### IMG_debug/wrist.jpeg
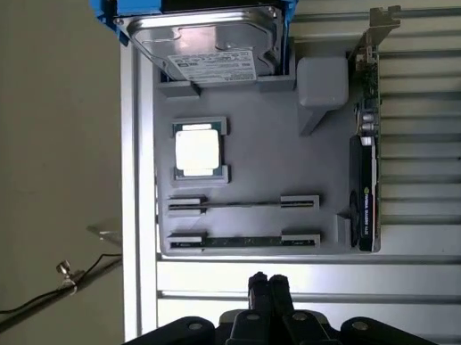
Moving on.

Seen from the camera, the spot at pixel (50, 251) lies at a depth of 51 in.
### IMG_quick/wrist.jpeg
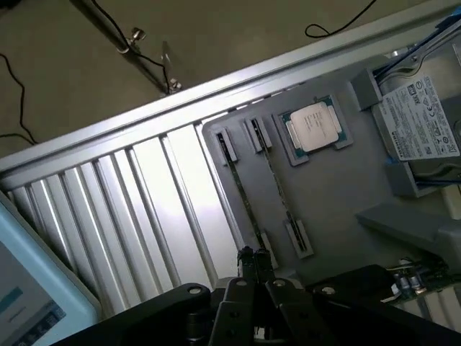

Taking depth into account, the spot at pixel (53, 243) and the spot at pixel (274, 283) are 11 in apart.
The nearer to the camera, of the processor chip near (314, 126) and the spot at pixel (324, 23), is the processor chip near (314, 126).
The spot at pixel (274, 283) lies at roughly 4 in from the camera.
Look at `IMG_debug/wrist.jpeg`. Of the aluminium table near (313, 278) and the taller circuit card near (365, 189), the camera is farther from the aluminium table.
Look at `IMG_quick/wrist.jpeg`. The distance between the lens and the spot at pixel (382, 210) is 10 in.
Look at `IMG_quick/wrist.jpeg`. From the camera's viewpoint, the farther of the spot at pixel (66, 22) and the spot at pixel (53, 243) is the spot at pixel (66, 22).
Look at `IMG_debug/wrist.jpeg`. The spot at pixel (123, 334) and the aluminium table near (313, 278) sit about 44 in from each other.
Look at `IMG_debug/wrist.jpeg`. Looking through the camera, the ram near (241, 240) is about 13 in away.
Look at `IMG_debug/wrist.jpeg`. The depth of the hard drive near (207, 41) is 9 in.
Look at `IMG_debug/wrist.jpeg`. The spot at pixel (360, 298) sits 13 in from the camera.
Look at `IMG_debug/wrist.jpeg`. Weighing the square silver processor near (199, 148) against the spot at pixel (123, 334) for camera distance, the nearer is the square silver processor near (199, 148).
